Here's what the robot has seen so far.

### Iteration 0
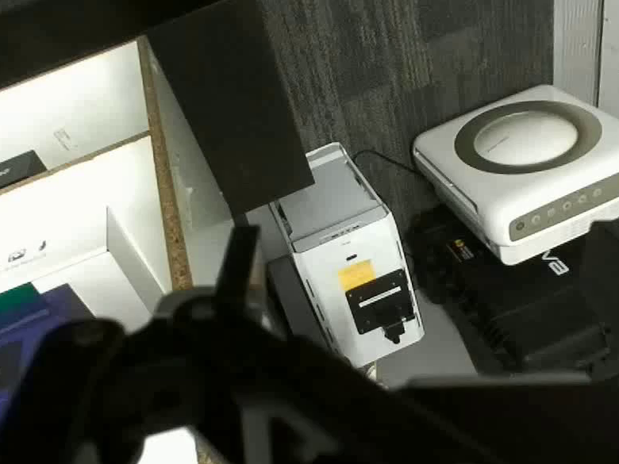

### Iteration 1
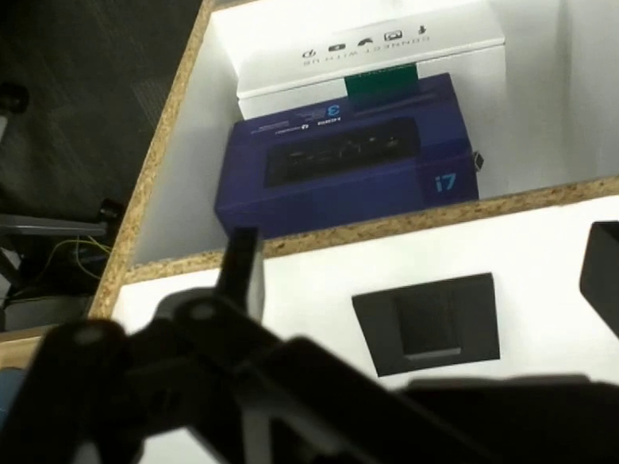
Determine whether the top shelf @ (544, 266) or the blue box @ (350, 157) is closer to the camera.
The top shelf is nearer.

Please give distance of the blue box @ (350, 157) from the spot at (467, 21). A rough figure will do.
Just about 16 cm.

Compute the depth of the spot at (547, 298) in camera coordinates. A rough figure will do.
It's 27 cm away.

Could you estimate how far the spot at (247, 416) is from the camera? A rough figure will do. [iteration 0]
9 cm.

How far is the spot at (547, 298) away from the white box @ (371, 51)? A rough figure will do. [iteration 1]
Roughly 26 cm in a straight line.

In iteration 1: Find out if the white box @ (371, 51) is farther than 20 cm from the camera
Yes

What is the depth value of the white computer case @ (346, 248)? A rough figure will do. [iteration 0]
I'd estimate 119 cm.

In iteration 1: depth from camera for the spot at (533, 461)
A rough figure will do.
Approximately 8 cm.

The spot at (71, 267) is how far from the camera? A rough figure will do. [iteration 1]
About 177 cm from the camera.

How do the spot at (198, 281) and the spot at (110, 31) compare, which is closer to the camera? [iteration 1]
The spot at (198, 281) is nearer.

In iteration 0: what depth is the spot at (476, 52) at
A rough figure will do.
145 cm or so.

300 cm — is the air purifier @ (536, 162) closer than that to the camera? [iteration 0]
Yes

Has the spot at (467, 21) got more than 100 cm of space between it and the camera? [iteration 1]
No

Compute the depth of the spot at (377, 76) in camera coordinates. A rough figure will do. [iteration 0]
Estimated at 141 cm.

